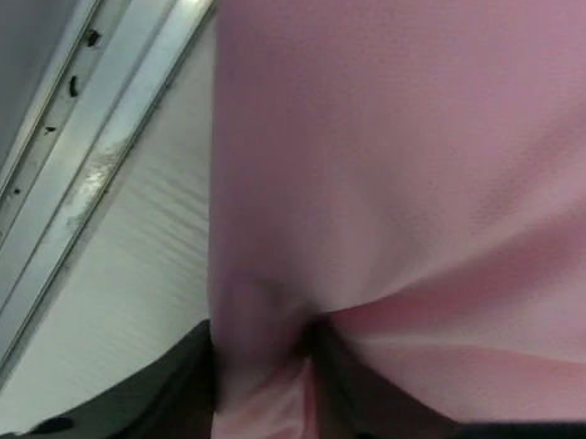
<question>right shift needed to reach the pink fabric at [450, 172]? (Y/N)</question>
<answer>Y</answer>
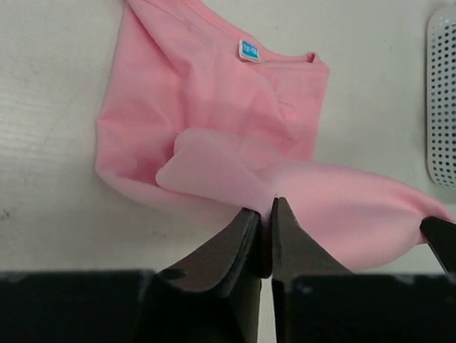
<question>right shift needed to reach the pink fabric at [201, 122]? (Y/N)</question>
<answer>N</answer>
